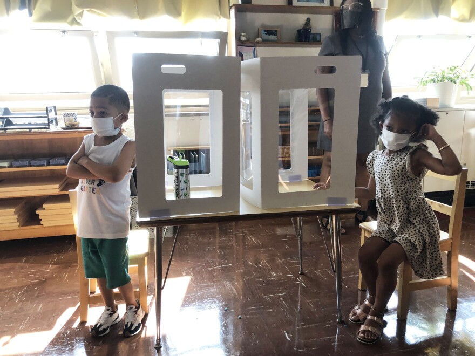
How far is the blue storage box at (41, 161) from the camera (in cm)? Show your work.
Opposite edges: (30, 162), (49, 161)
Physical span ≈ 13.9 cm
Span in the image = sqrt((49 - 30)^2 + (162 - 161)^2) = 19 px
Focal length ≈ 380 px
Distance = focal length * physical span / span in the image = 380 * 13.9 / 19 = 278.0 cm
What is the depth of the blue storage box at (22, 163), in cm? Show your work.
Opposite edges: (11, 163), (30, 162)
Physical span ≈ 13.6 cm
Span in the image = sqrt((30 - 11)^2 + (163 - 162)^2) = 19 px
Distance = focal length * physical span / span in the image = 380 * 13.6 / 19 = 272.0 cm
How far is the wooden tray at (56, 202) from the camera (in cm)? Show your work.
Opposite edges: (42, 204), (70, 203)
Physical span ≈ 20.3 cm
Span in the image = sqrt((70 - 42)^2 + (204 - 203)^2) = 28 px
Distance = focal length * physical span / span in the image = 380 * 20.3 / 28 = 275.5 cm
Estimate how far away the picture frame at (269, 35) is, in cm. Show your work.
Opposite edges: (258, 34), (280, 34)
Physical span ≈ 19.0 cm
Span in the image = 280 - 258 = 22 px
Distance = focal length * physical span / span in the image = 380 * 19.0 / 22 = 328.2 cm
